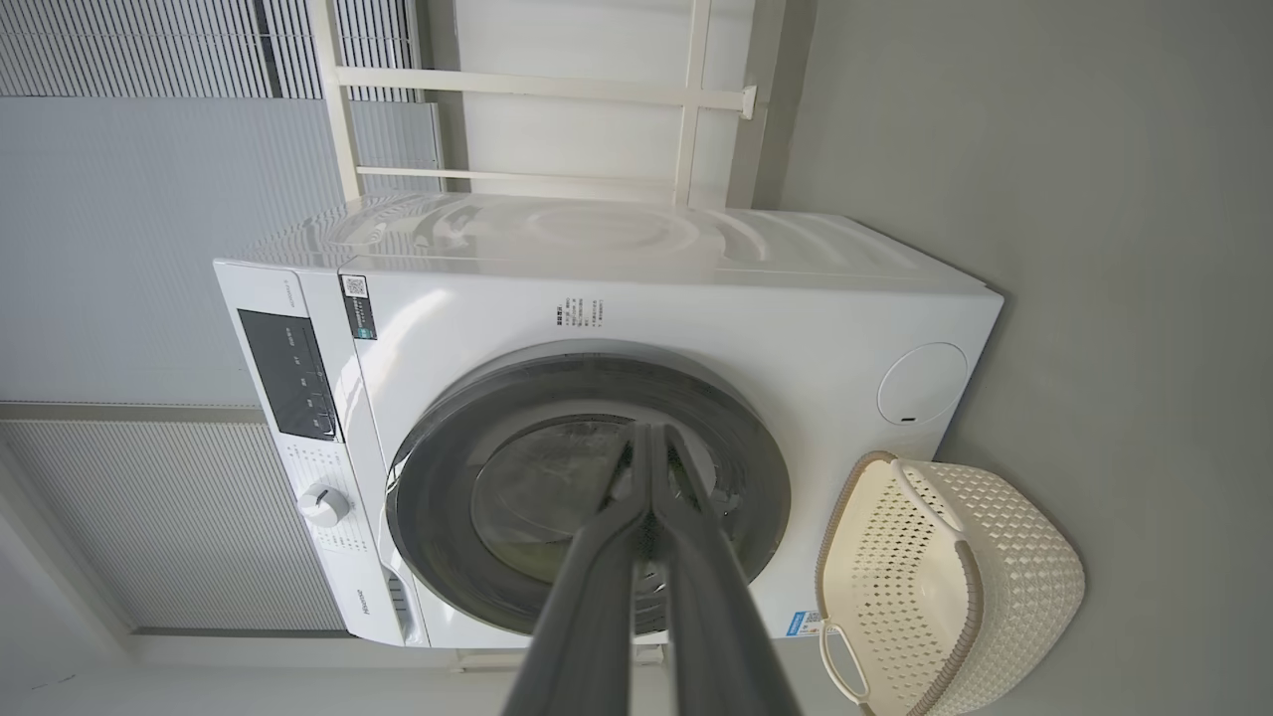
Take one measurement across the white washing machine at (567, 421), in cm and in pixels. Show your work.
Actual size ≈ 75.1 cm
Edge pixels: (270, 421), (948, 421)
Apparent size = 948 - 270 = 678 px
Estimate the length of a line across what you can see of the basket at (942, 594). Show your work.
Actual size ≈ 28.4 cm
Edge pixels: (816, 572), (1071, 617)
Apparent size = √((1071 - 816)² + (617 - 572)²) = 259 px
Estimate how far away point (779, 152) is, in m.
1.031
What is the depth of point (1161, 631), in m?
0.346
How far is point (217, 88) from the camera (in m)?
1.038
